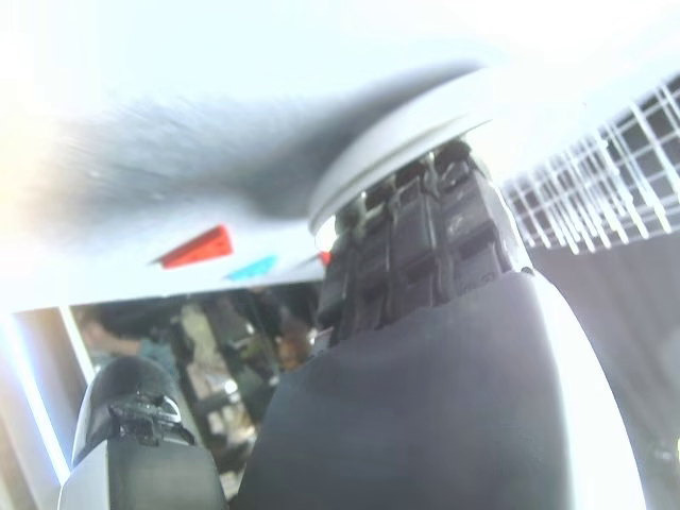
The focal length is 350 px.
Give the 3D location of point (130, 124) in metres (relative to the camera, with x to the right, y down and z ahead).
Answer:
(-0.075, -0.047, 0.112)

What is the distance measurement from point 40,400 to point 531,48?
59.9 centimetres

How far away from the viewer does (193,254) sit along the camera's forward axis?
0.785 feet

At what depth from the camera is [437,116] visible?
150mm

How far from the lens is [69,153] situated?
11.0 centimetres

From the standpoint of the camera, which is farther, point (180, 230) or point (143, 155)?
point (180, 230)

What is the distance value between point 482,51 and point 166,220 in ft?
0.607

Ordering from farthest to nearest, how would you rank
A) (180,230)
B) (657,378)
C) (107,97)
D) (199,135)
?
(657,378) → (180,230) → (199,135) → (107,97)

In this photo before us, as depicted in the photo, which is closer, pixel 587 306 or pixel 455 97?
pixel 455 97

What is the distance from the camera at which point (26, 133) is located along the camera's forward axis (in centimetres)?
9.5

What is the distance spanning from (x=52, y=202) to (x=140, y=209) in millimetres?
38

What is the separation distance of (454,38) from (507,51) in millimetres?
50

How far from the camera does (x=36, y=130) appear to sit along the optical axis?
9.5cm

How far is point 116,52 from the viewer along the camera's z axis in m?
0.086

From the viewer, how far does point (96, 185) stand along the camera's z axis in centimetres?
13.2

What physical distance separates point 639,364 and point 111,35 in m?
1.137

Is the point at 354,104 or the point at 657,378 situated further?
the point at 657,378

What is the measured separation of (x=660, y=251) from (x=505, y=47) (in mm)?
919

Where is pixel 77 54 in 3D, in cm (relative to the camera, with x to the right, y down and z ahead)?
(-6.9, -5.2, 8.2)

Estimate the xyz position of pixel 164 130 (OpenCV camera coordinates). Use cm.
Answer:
(-7.0, -5.0, 12.2)

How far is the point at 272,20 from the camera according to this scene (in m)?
0.100

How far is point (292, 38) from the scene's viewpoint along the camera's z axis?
111 millimetres

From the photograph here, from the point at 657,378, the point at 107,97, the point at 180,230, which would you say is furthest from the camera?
the point at 657,378
